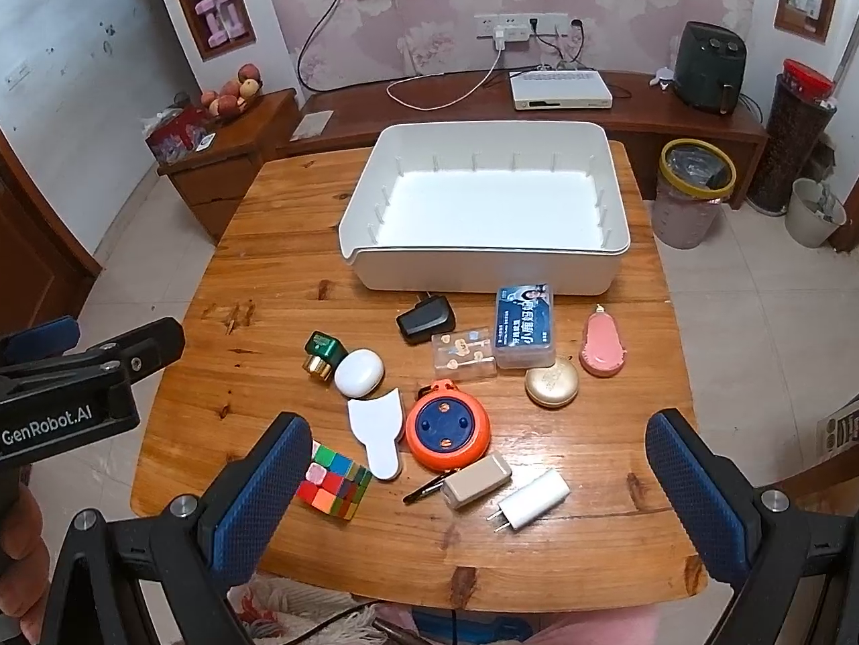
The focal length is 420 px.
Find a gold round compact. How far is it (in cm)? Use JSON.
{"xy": [552, 385], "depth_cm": 38.2}
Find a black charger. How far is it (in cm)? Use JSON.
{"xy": [425, 321], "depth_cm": 42.9}
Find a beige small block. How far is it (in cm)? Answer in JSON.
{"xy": [477, 479], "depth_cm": 31.6}
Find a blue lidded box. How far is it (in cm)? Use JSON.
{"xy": [524, 327], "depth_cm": 39.2}
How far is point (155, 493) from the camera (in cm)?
33.9
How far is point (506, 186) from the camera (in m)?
0.57
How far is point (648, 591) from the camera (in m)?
0.27
